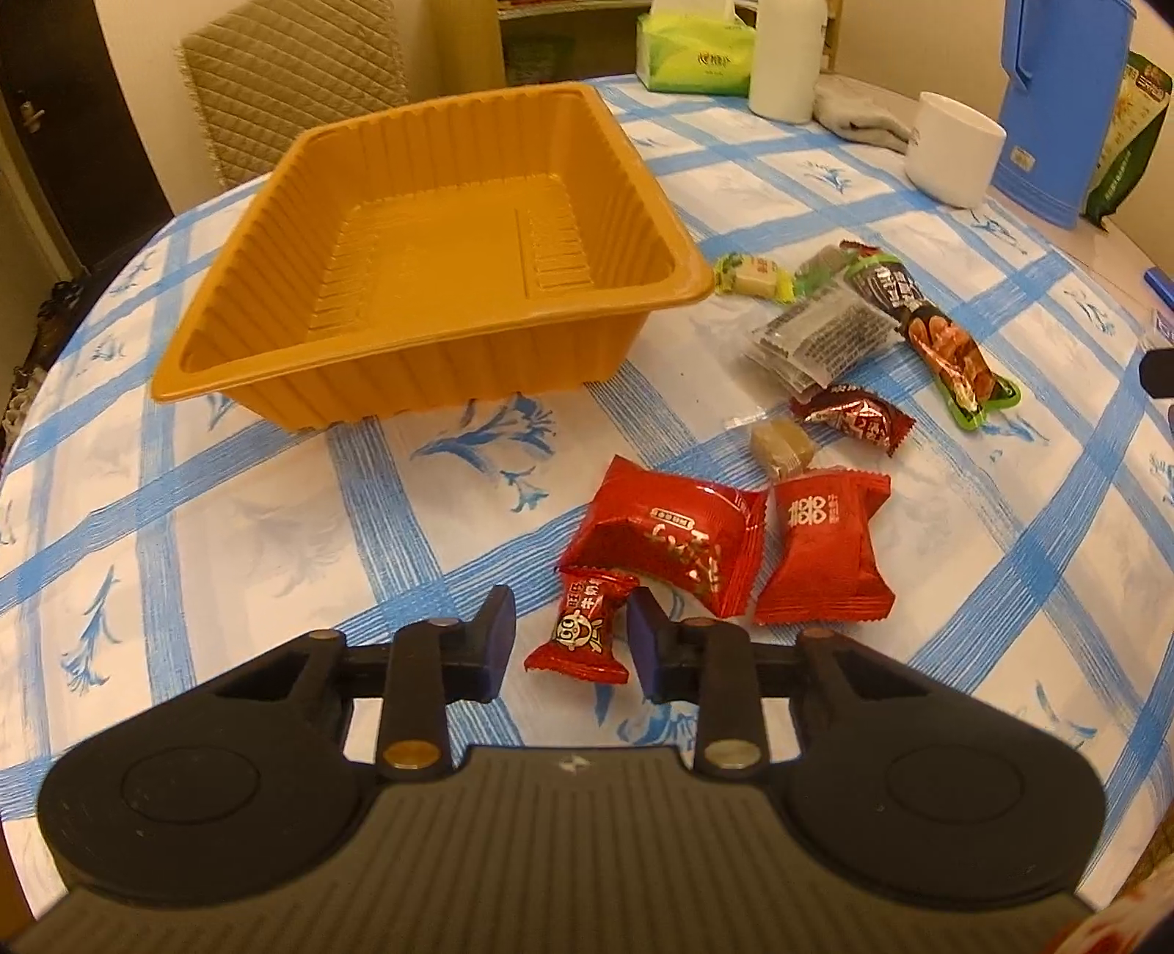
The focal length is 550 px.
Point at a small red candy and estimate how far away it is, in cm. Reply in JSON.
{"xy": [695, 534], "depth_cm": 15.9}
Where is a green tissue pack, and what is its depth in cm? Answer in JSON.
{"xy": [682, 54], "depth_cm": 44.2}
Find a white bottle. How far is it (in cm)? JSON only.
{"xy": [789, 44], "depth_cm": 36.8}
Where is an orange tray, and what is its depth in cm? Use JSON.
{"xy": [495, 243], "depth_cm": 30.5}
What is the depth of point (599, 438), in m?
0.220
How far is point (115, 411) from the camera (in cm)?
25.1
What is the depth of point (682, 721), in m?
0.155
